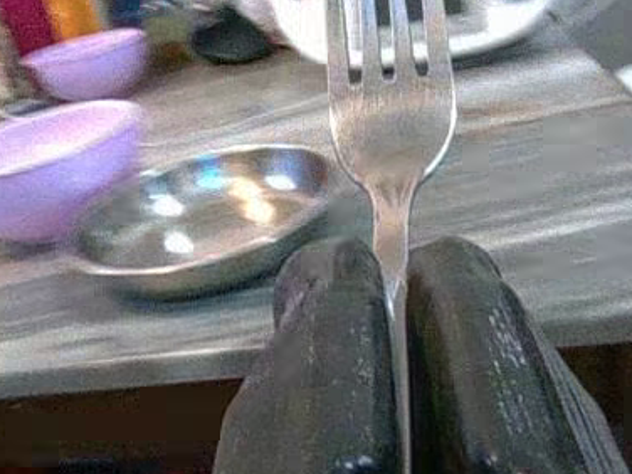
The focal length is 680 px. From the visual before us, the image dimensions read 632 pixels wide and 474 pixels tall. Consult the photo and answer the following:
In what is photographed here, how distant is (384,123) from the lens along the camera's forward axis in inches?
4.74

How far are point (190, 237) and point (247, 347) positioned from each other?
0.371ft

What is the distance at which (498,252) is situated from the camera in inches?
12.30

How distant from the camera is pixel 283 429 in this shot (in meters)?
0.060

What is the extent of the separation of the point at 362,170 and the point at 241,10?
76.7cm

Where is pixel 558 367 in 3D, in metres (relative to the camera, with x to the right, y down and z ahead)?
(0.025, 0.013, 0.068)

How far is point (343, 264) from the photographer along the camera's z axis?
0.280 feet

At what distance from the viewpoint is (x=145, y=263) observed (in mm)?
365

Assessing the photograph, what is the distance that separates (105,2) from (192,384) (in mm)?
698

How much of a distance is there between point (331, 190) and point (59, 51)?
1.990 ft

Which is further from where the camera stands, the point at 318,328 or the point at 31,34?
the point at 31,34

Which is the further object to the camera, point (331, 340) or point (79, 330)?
point (79, 330)

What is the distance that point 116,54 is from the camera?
0.759 m

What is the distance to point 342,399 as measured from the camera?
2.41 inches

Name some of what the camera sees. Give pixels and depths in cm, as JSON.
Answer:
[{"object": "fork", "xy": [382, 101], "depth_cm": 12.2}]

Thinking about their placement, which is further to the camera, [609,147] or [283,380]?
[609,147]

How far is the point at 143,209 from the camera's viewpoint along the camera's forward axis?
1.315 ft

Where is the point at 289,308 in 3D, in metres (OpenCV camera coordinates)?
(-0.003, 0.008, 0.079)
